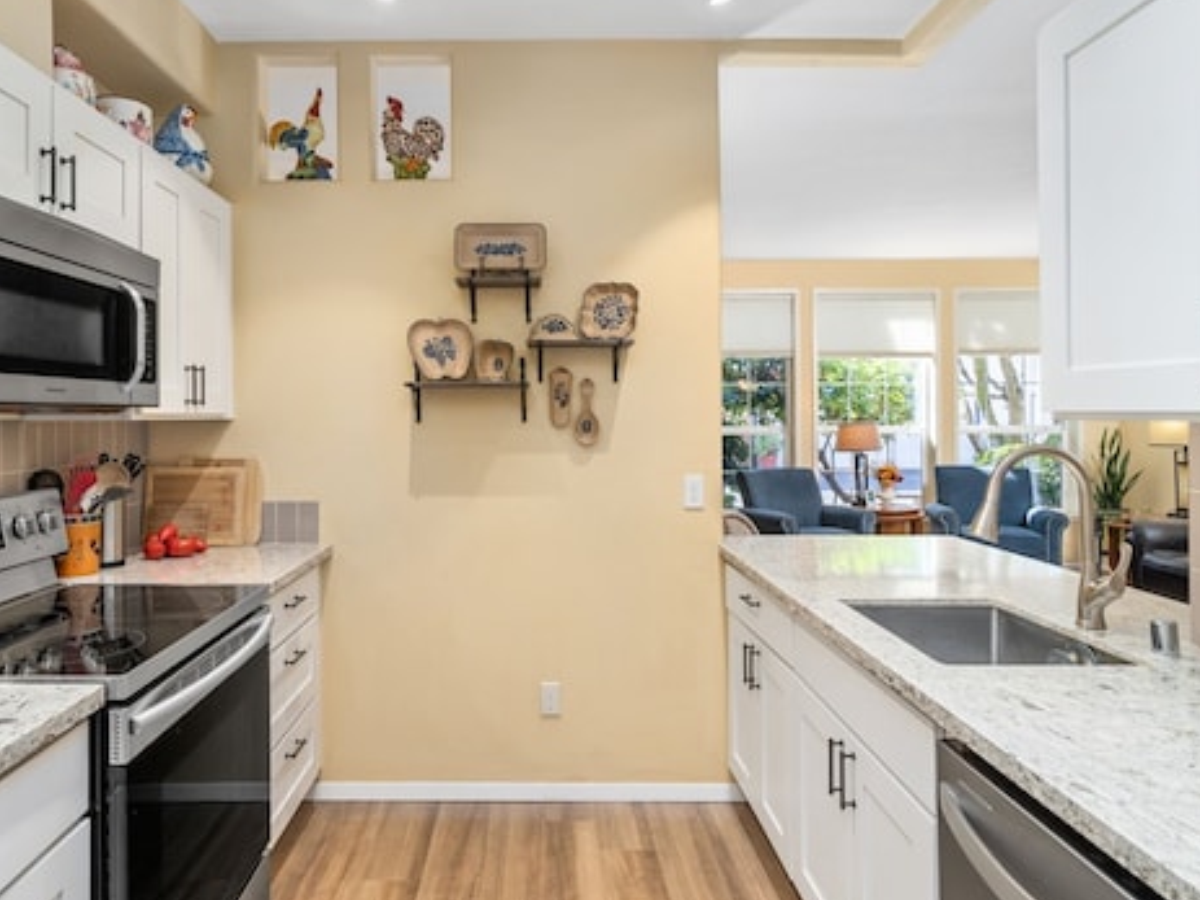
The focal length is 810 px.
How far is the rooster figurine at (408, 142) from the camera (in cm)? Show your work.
Edges: (396, 96), (396, 180)
Real size ≈ 30.4 cm
Size in pixels = 180 − 96 = 84 px
Depth = focal length × real size ÷ size in pixels = 810 × 30.4 ÷ 84 = 293.1 cm
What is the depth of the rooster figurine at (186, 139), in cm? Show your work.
Edges: (154, 132), (213, 177)
Real size ≈ 23.7 cm
Size in pixels = √((213 − 154)² + (177 − 132)²) = 74 px
Depth = focal length × real size ÷ size in pixels = 810 × 23.7 ÷ 74 = 259.4 cm
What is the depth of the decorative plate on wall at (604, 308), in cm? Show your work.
Edges: (577, 312), (638, 312)
Real size ≈ 21.5 cm
Size in pixels = 638 − 577 = 61 px
Depth = focal length × real size ÷ size in pixels = 810 × 21.5 ÷ 61 = 285.5 cm
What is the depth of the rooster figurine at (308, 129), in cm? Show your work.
Edges: (318, 86), (317, 181)
Real size ≈ 34.5 cm
Size in pixels = √((318 − 317)² + (181 − 86)²) = 95 px
Depth = focal length × real size ÷ size in pixels = 810 × 34.5 ÷ 95 = 294.2 cm
